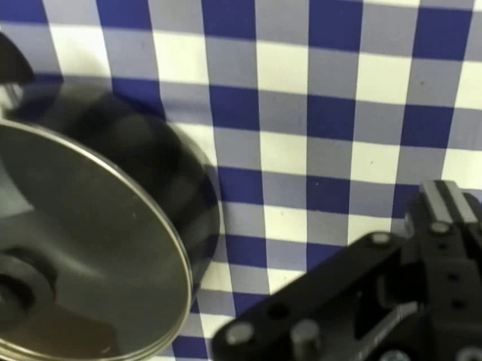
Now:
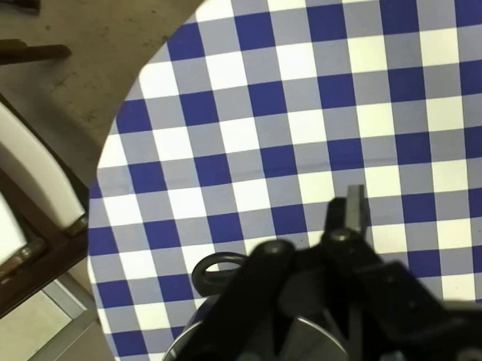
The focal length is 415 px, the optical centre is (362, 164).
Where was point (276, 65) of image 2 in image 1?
out of view
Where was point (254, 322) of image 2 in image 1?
on the gripper
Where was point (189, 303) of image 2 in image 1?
out of view
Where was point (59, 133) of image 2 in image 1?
out of view
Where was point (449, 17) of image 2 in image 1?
out of view
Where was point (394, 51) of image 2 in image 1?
out of view
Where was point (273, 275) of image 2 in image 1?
on the gripper
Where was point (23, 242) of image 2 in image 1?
out of view
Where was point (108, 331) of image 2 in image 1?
out of view
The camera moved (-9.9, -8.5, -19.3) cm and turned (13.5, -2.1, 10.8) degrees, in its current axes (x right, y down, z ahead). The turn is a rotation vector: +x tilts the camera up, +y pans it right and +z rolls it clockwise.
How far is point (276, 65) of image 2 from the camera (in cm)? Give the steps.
Same point in image 1: out of view, so can't triangulate
Depth ≈ 50.5 cm
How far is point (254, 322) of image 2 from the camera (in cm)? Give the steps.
Same point in image 1: it moves with the camera, so can't triangulate
Depth ≈ 8.7 cm
